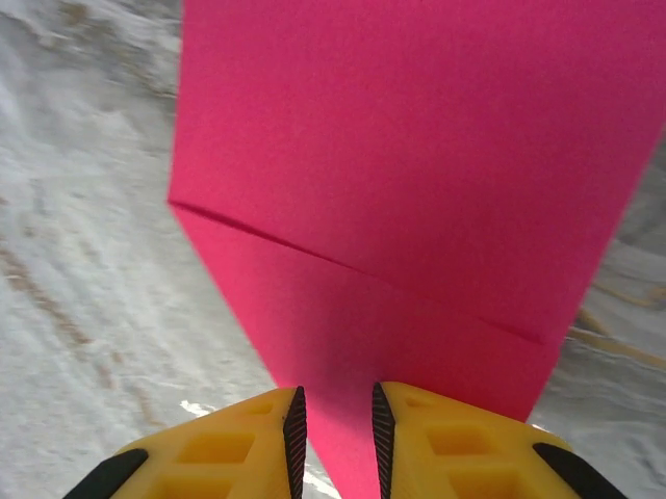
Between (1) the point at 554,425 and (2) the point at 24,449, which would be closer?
(1) the point at 554,425

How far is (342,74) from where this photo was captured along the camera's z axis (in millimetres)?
82

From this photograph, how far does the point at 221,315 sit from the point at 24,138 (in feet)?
0.250

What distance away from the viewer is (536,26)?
2.77 inches

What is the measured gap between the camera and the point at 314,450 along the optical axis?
108mm

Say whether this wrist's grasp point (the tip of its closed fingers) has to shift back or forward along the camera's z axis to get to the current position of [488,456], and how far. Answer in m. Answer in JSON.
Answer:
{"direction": "back", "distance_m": 0.033}

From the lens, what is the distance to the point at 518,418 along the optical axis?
86 millimetres

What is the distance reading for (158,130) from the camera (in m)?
0.100

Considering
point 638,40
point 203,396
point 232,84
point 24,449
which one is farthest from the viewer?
point 24,449

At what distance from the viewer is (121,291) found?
11.6 centimetres

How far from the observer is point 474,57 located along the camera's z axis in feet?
0.243

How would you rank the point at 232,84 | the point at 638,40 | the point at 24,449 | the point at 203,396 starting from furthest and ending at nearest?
the point at 24,449, the point at 203,396, the point at 232,84, the point at 638,40

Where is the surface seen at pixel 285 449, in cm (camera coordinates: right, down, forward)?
(-0.9, 3.5, 7.1)

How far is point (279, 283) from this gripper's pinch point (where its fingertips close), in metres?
0.031

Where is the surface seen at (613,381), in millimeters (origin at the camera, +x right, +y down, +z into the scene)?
(56, 26, 81)

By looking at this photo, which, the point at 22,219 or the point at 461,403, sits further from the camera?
the point at 22,219

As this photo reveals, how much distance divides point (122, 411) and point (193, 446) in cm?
7.6

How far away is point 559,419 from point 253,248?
7.8cm

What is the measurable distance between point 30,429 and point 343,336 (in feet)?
0.425

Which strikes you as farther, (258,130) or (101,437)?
(101,437)

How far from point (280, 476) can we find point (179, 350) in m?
0.060

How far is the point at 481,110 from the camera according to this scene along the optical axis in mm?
76

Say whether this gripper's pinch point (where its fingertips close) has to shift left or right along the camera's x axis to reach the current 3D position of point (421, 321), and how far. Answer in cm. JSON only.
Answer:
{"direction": "right", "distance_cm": 1.8}

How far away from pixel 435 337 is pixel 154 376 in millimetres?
84

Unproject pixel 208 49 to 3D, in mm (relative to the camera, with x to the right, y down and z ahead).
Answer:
(-28, -45, 90)

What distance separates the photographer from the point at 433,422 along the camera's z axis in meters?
0.071

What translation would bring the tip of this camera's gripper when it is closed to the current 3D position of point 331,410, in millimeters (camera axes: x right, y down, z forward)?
(-2, 5, 8)
